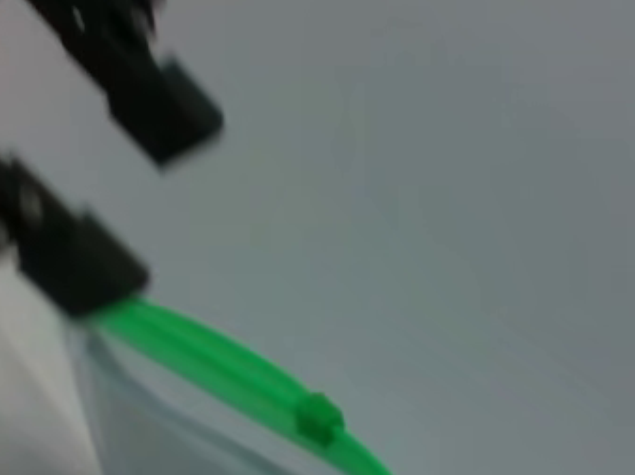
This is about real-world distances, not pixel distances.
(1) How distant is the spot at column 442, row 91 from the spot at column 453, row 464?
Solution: approx. 6.0 inches
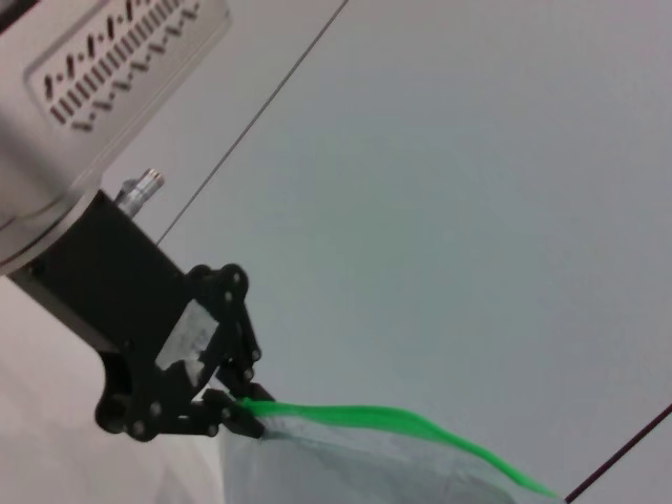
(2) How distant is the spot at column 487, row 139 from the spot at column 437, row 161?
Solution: approx. 1.6 inches
